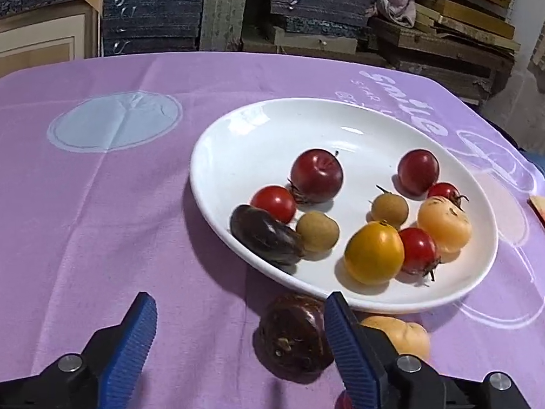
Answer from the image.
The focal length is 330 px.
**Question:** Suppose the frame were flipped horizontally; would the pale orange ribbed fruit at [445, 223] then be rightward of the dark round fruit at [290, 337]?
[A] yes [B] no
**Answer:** B

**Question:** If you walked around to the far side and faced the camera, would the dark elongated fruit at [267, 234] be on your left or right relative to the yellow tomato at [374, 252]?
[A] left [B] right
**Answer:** B

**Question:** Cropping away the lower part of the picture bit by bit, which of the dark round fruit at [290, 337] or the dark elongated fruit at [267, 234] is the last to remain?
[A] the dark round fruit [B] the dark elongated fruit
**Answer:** B

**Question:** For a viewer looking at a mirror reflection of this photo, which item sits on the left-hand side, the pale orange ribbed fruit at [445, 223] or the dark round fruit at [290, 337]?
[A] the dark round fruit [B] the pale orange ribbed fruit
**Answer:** B

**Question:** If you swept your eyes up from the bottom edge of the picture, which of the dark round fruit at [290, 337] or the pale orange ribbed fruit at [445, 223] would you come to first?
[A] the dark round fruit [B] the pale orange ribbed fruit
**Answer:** A

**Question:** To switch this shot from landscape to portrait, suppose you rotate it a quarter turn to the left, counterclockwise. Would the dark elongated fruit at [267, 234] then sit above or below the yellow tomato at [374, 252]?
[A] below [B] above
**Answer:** A

